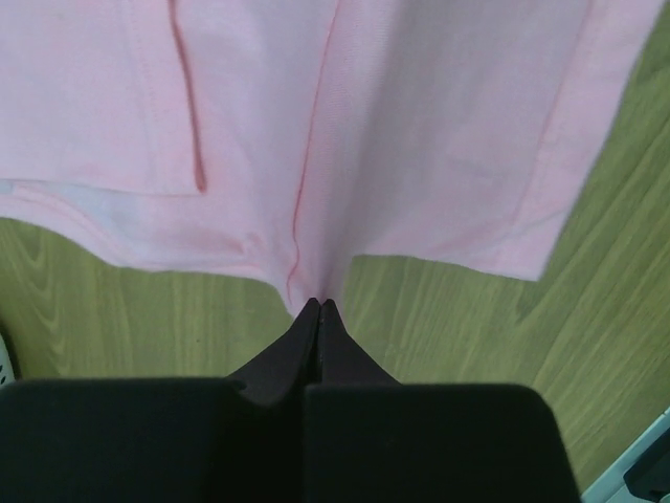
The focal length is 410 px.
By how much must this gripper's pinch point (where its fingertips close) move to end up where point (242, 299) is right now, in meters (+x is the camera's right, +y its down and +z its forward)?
(-0.050, 0.008, 0.092)

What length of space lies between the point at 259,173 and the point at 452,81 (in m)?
0.09

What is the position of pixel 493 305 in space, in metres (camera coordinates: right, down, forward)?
(0.083, 0.026, 0.218)

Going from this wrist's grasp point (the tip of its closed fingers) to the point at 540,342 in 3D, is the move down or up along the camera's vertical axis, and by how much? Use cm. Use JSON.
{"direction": "down", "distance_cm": 3.0}

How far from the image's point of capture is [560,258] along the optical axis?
0.20 meters

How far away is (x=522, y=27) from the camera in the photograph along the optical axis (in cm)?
15.2

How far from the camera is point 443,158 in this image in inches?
7.03

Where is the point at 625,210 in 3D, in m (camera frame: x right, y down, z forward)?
(0.129, -0.021, 0.182)

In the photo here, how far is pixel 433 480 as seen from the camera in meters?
0.03

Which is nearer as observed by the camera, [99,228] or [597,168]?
[597,168]

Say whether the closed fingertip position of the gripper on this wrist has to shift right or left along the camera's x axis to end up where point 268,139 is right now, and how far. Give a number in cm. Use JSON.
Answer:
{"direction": "left", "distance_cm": 2.5}

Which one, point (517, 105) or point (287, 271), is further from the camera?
point (287, 271)

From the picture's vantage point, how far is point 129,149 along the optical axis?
19.4 centimetres

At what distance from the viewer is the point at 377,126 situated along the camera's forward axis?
171 millimetres

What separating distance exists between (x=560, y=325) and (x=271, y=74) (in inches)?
7.51

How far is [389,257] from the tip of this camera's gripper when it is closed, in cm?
7.3

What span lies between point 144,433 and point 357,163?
159 millimetres

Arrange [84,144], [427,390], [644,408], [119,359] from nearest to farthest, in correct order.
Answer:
[427,390]
[84,144]
[644,408]
[119,359]

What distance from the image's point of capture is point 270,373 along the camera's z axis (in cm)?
8.0

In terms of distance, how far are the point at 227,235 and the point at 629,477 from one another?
11.15 inches

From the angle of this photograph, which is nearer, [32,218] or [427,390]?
[427,390]

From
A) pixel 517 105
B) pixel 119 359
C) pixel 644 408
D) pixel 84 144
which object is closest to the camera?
pixel 517 105

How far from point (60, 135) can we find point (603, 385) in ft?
1.04

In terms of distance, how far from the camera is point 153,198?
204 millimetres

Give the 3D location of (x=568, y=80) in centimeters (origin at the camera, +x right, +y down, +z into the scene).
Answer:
(9.1, -7.0, 15.9)

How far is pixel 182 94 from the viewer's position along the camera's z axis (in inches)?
7.00

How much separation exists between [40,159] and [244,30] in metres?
0.13
